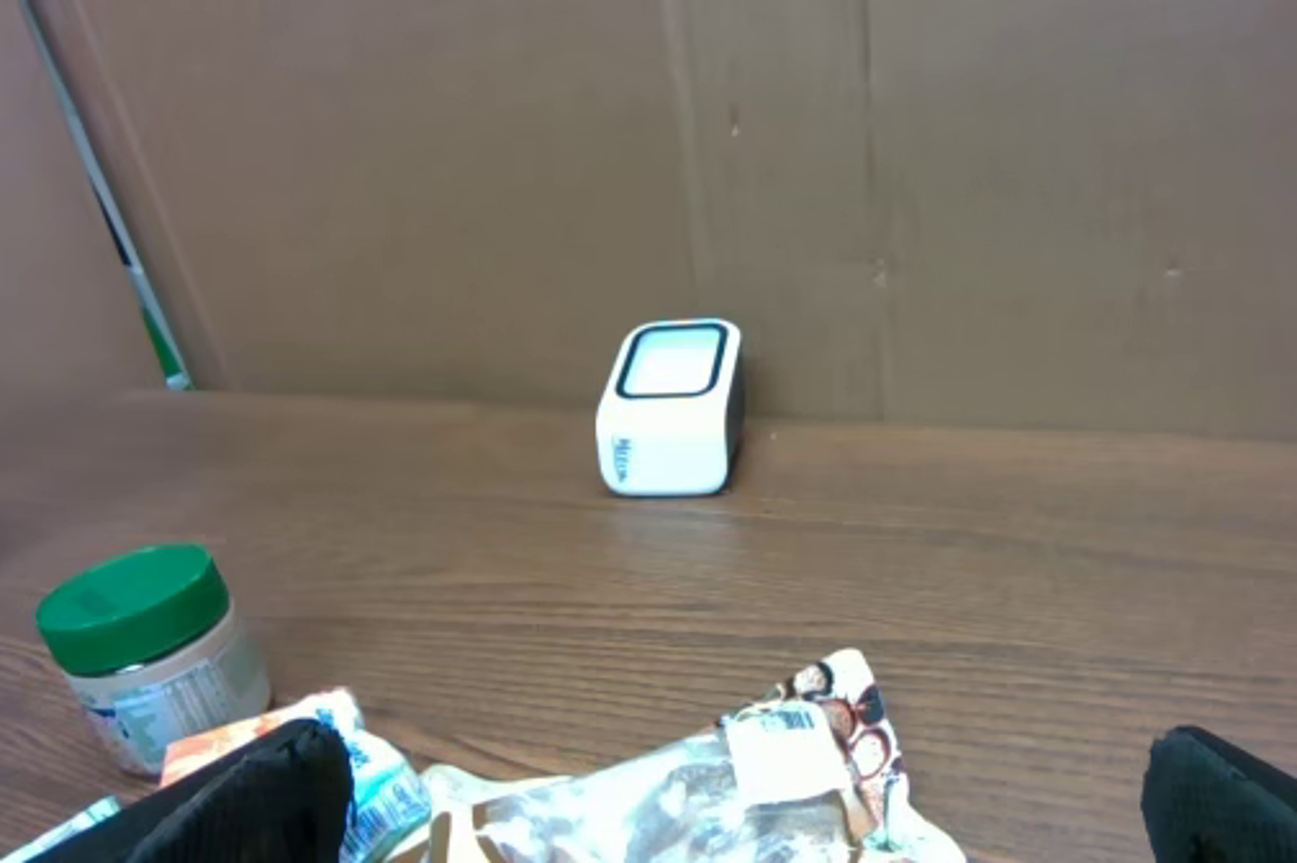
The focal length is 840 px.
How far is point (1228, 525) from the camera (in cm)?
46.5
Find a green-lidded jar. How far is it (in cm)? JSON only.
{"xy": [152, 651], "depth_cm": 34.4}
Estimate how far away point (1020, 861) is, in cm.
28.9
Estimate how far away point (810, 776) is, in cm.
29.7
